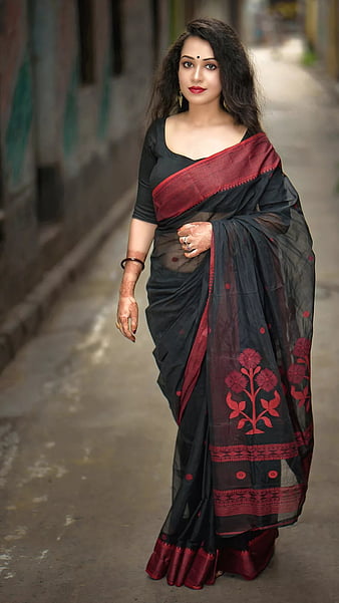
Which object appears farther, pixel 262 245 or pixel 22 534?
pixel 22 534

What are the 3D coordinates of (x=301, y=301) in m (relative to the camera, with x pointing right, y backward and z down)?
(0.44, -3.10, 0.00)

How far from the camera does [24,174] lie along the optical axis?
6238 mm

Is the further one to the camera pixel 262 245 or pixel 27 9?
pixel 27 9

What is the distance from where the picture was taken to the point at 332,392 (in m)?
5.07

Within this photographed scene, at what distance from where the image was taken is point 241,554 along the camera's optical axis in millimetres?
3270

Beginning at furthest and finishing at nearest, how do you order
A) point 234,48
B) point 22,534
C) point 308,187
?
point 308,187 > point 22,534 > point 234,48

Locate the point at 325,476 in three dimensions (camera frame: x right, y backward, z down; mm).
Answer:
(692, -4125, 775)

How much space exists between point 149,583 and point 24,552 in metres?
0.55

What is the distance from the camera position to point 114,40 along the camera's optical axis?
1067cm

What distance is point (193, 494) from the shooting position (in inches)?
125

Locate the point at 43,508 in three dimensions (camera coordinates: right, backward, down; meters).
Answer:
(-0.53, -3.90, 0.87)

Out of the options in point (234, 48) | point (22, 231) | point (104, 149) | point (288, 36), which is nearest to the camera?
point (234, 48)

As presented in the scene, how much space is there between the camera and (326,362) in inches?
218

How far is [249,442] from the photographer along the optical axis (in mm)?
3066

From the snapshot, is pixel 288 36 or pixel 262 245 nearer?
pixel 262 245

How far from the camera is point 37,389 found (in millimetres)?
5246

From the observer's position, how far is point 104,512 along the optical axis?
12.6ft

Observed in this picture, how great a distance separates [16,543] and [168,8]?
1315cm

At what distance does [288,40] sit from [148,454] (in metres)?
42.1

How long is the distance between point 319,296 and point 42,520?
3.64m

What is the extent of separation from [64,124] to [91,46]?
1.75m

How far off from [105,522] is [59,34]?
15.1 feet
